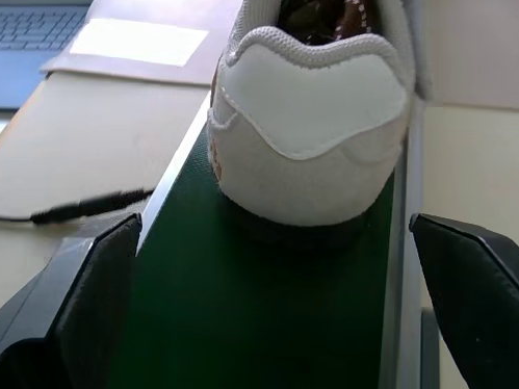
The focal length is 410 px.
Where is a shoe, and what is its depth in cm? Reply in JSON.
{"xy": [307, 126], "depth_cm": 11.2}
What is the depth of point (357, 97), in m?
0.107
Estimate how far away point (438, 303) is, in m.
0.091
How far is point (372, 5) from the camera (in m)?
0.142
